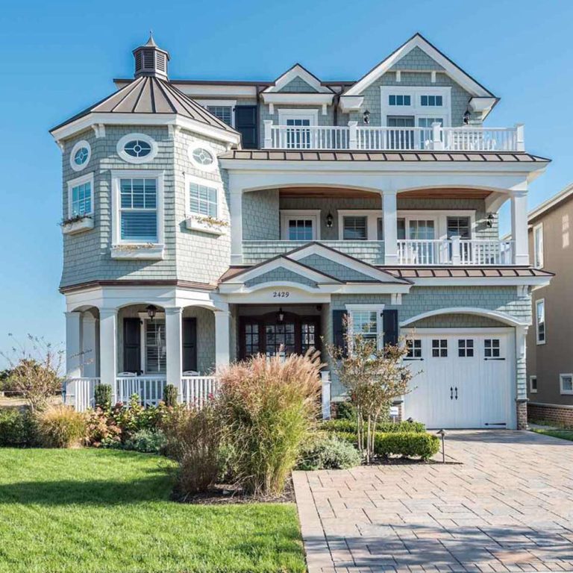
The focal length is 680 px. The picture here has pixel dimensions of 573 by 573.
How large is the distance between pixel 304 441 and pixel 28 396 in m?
7.87

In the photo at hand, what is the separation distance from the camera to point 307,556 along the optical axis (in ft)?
21.9

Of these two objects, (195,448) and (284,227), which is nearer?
(195,448)

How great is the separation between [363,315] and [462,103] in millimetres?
8112

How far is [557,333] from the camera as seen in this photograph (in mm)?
23609

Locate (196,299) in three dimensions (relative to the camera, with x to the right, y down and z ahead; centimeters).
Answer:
(-226, 33, 1703)

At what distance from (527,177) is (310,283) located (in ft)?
22.7

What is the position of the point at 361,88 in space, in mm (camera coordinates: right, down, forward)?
(2301, -6080, 20750)

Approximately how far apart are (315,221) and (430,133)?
428 centimetres

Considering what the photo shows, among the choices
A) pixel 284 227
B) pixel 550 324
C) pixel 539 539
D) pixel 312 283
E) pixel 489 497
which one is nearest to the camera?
pixel 539 539

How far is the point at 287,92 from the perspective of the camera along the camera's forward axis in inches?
826

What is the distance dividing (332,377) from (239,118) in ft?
29.5

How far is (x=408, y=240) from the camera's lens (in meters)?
18.8

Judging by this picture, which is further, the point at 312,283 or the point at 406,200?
the point at 406,200

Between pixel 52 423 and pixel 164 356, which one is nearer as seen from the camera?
pixel 52 423

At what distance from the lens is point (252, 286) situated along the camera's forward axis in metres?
17.4

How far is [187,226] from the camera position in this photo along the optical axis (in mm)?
16969

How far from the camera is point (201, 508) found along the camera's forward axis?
8.48 meters

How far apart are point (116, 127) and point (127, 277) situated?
382 cm

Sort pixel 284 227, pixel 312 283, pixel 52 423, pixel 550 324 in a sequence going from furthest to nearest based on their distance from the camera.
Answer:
pixel 550 324 → pixel 284 227 → pixel 312 283 → pixel 52 423

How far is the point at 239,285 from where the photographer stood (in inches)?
683

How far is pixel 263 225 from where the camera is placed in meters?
19.4

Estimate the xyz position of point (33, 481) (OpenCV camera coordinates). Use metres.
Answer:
(-3.86, 2.97, 10.30)
